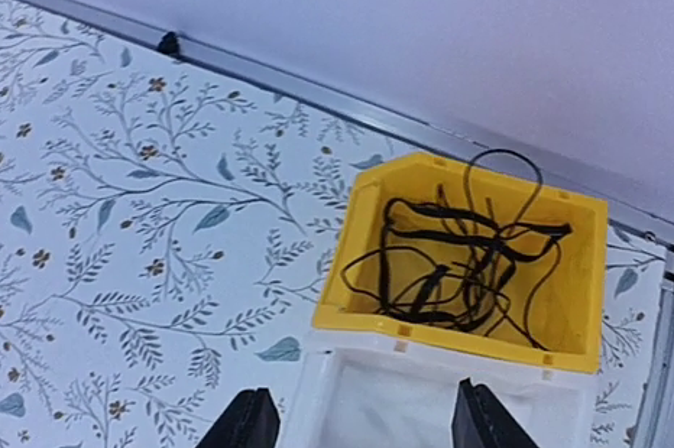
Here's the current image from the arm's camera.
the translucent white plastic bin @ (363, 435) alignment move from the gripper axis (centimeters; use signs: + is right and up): [0.5, -20.8]
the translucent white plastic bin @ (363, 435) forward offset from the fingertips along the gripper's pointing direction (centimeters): 12.7
